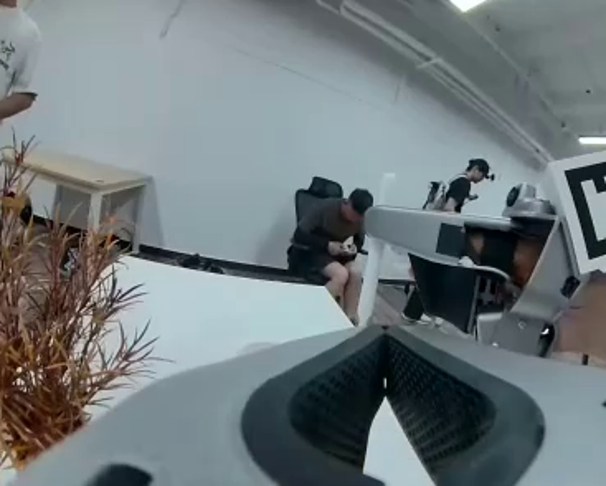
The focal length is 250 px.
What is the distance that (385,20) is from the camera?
1.762 meters

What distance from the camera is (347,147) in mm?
2697

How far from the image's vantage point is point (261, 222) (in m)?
2.748

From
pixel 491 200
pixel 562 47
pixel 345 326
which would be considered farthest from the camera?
pixel 491 200

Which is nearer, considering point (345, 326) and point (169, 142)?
point (345, 326)

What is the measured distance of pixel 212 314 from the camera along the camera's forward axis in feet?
1.878

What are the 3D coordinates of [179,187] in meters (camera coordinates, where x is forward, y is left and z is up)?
(2.450, 1.233, 0.505)

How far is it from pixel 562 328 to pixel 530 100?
506.7cm

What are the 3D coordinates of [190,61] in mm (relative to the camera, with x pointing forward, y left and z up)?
(2100, 1205, 1673)

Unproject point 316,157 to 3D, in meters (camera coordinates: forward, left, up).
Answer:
(2.664, -0.118, 0.927)

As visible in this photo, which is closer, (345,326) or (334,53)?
(345,326)

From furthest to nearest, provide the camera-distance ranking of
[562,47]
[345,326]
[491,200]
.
1. [491,200]
2. [562,47]
3. [345,326]

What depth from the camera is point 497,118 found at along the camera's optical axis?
99.99 inches

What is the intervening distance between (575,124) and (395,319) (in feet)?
16.688

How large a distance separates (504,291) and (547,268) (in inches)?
1.61

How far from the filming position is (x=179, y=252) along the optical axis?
263.4 centimetres

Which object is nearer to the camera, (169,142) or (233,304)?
(233,304)

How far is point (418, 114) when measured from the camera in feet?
9.002

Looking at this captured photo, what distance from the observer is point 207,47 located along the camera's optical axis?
6.833ft

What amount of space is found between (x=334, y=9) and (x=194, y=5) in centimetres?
143.8

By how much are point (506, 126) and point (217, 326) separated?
421.4 centimetres

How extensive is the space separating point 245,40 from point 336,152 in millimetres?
1547

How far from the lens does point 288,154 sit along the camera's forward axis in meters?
2.592
